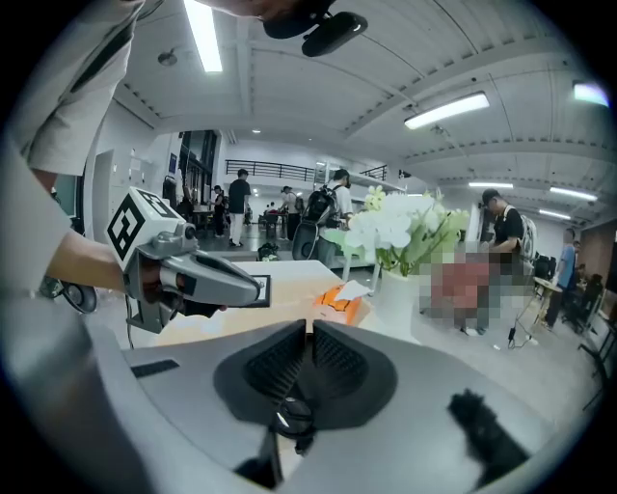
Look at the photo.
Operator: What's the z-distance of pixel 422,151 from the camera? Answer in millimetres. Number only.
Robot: 2711
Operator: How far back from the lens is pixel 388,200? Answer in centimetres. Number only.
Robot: 14.8
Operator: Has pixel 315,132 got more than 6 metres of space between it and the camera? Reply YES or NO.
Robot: NO
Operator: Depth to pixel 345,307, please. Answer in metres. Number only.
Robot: 0.326
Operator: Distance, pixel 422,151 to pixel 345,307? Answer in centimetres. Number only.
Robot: 442.9
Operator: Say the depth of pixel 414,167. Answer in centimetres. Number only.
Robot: 345.1
